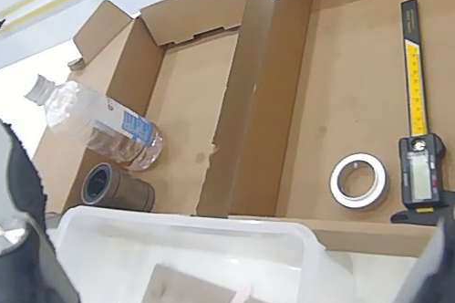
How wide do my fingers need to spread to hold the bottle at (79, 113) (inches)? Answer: Close to 2.3 in.
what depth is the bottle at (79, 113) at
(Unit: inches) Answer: Roughly 19.0 in from the viewpoint.
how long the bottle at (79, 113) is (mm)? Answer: Around 173 mm, longest side.
